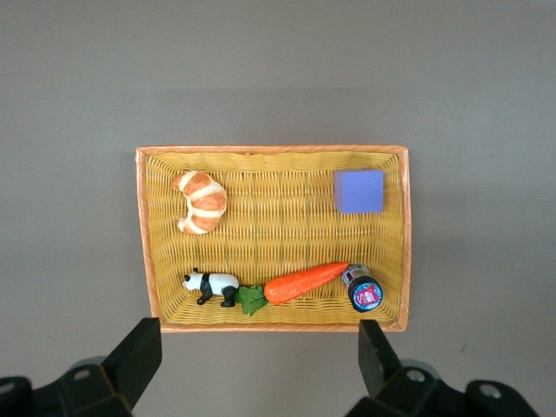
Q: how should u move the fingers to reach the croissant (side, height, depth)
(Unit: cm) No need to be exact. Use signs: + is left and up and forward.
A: 10, 6, 34
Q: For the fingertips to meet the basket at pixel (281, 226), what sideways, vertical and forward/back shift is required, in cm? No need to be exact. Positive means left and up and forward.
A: -1, 0, 40
